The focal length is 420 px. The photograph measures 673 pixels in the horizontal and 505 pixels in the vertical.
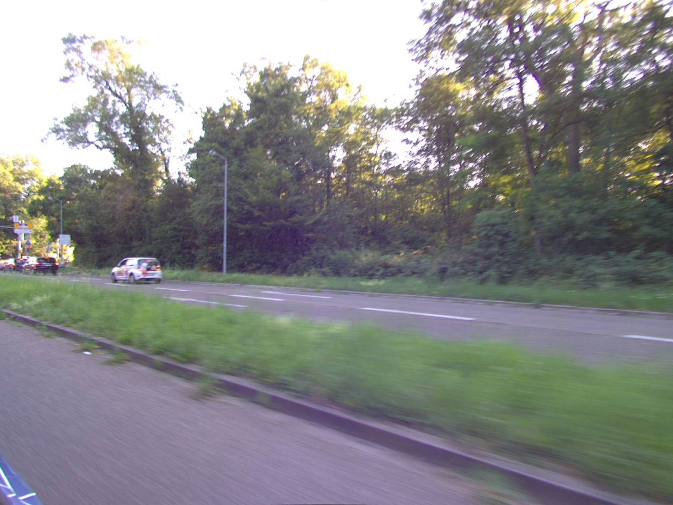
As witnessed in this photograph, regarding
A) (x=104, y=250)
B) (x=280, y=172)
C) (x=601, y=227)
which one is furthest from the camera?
(x=104, y=250)

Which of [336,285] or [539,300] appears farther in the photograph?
[336,285]

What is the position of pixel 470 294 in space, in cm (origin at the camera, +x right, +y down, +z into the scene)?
(441, 134, 1399)

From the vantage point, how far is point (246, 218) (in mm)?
26374

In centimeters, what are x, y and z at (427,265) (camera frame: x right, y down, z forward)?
(438, 60, 2037)

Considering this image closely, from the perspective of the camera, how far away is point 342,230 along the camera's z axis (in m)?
28.1

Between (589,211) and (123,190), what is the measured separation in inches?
1458

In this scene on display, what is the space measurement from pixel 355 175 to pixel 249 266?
15.0 metres

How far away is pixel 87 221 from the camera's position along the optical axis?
45847mm

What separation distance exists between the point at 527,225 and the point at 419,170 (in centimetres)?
1318

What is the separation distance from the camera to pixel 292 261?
2799 cm

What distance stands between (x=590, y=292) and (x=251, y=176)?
72.9 feet

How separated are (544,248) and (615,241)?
4602 millimetres

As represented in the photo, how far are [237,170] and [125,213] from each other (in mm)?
23042

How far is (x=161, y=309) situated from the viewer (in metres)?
8.65

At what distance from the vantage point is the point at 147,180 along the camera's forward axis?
38.6 metres

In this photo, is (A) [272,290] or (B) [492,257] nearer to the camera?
(B) [492,257]

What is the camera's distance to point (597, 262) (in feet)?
53.6

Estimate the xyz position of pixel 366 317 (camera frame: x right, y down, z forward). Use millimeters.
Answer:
(718, 1522, 10079)

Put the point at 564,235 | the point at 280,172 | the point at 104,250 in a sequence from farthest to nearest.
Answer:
the point at 104,250
the point at 280,172
the point at 564,235

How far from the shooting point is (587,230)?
18167mm

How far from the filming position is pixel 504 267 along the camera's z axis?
18043 millimetres

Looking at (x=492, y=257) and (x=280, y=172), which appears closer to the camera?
(x=492, y=257)
